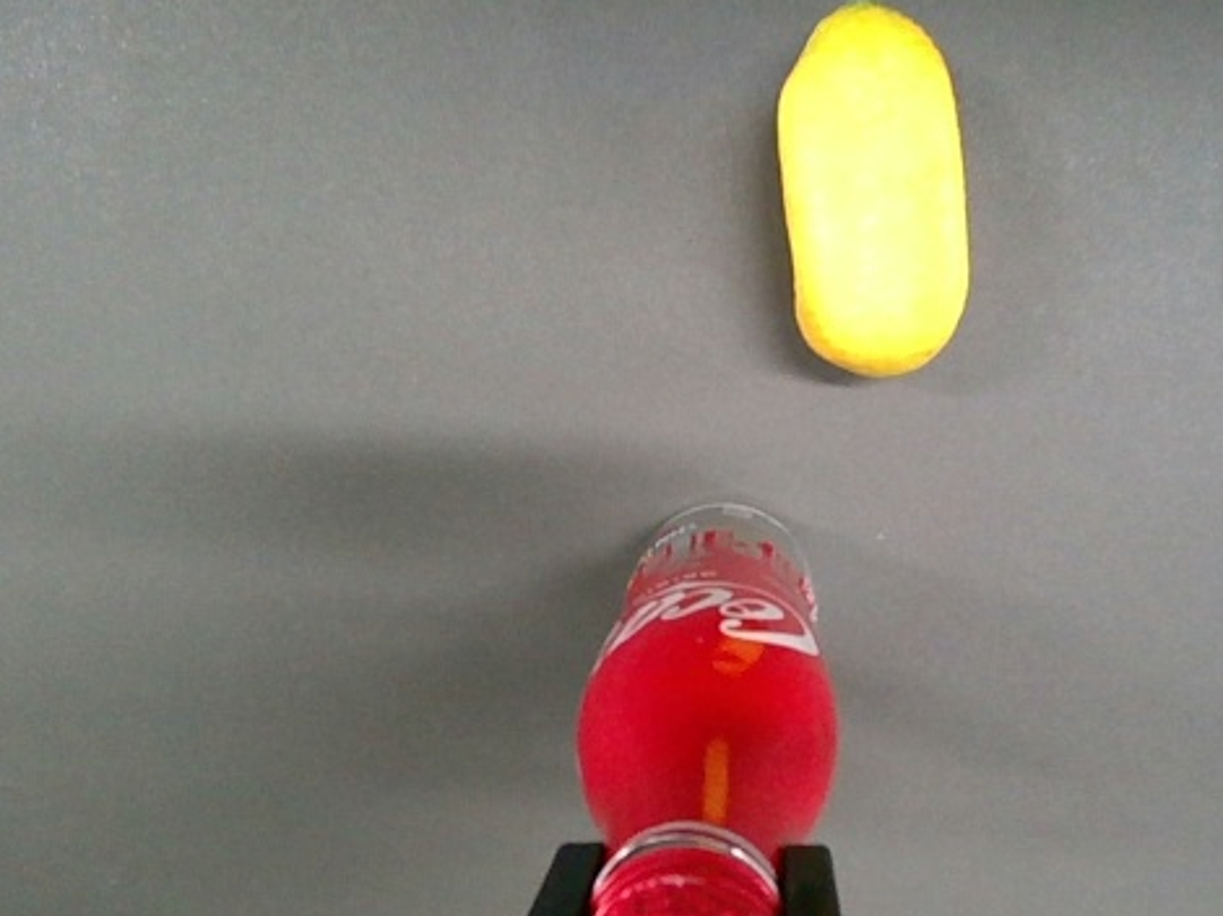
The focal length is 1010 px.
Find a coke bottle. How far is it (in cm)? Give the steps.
Location: (706, 740)
Opposite edges: (586, 797), (826, 797)
Span in the image = 826 − 586 = 240 px
Real span ≈ 4.2 cm
Distance = focal length × real span / span in the image = 1010 × 4.2 / 240 = 17.7 cm
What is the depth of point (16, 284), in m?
0.27
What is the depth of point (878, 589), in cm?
29.4
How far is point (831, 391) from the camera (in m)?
0.28
